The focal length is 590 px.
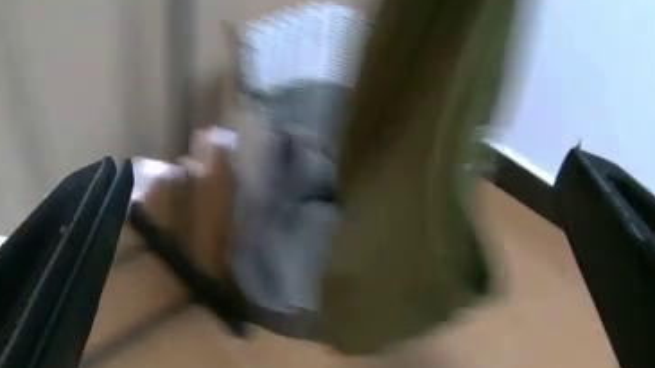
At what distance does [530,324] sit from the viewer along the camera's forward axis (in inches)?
47.08

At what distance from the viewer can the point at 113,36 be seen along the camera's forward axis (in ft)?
3.194

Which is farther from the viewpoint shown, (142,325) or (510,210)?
(510,210)

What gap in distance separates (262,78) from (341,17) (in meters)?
0.195

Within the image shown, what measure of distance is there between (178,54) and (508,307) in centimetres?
82.6

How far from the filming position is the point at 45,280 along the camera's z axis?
0.153 m

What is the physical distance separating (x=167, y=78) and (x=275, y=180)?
0.555 meters

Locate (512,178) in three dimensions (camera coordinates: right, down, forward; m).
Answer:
(0.441, -0.014, 1.443)

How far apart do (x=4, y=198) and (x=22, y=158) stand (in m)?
0.085

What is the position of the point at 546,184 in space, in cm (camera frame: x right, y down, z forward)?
(50.9, -0.1, 140.4)

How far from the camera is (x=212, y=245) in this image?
1.152m

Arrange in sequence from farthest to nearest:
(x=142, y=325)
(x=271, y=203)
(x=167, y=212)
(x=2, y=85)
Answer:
1. (x=167, y=212)
2. (x=142, y=325)
3. (x=2, y=85)
4. (x=271, y=203)

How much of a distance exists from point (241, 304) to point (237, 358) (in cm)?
9.6

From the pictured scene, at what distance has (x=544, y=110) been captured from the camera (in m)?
1.384

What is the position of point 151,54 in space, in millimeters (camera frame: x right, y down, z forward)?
(-322, -236, 1056)

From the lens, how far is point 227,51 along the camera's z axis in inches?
47.26

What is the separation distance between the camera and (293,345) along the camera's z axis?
104.6 cm

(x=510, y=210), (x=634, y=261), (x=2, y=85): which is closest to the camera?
(x=634, y=261)

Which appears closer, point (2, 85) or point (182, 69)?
point (2, 85)

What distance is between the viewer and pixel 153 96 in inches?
44.19

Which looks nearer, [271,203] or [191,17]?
[271,203]

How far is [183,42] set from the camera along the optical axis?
43.19 inches

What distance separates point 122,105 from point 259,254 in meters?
0.523
